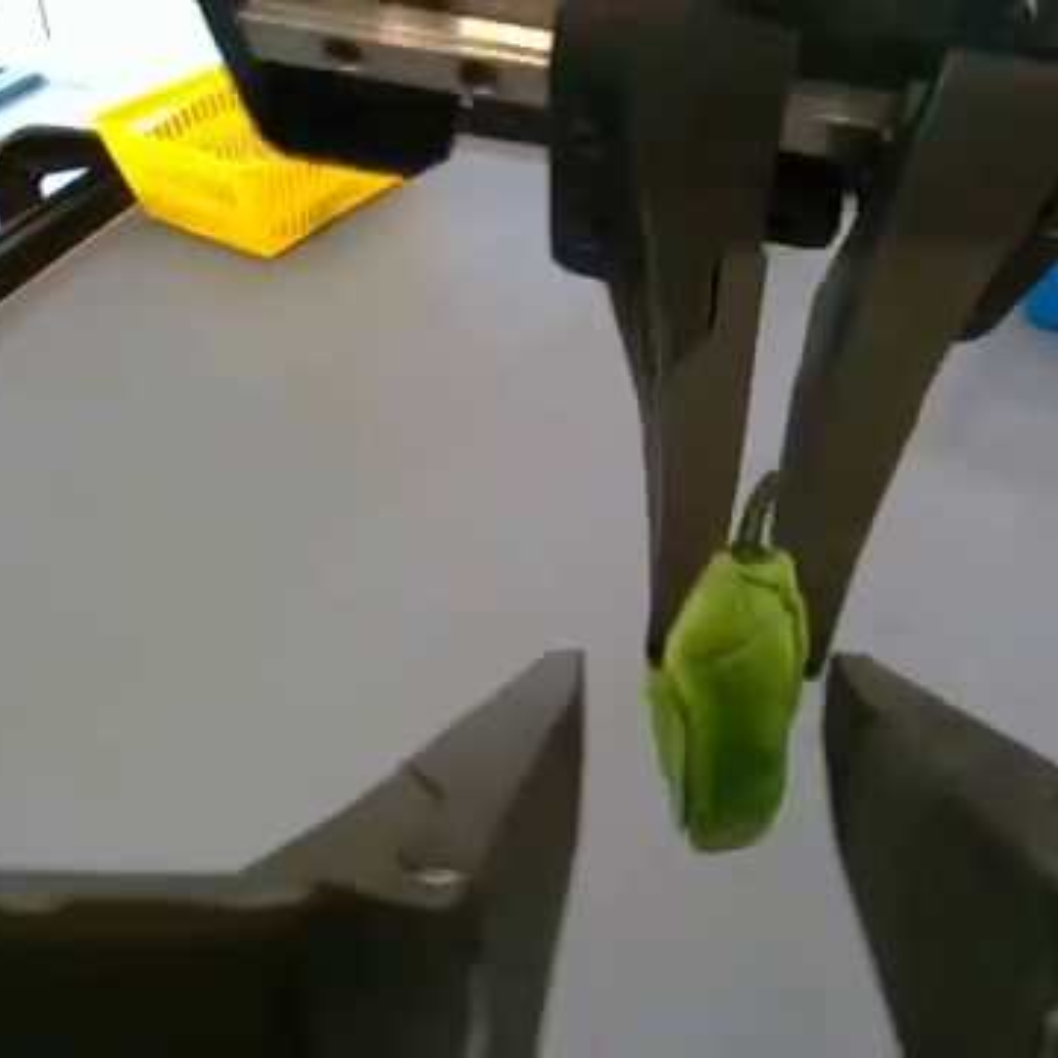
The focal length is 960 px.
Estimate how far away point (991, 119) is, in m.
0.109
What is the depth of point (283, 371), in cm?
42.9
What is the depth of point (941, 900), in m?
0.071
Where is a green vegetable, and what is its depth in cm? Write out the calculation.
Pixel: (730, 674)
Opposite edges: (665, 650), (804, 674)
Apparent size = sqrt((804 - 665)^2 + (674 - 650)^2) = 141 px
Real size: about 1.6 cm
Depth = focal length * real size / apparent size = 960 * 1.6 / 141 = 10.9 cm
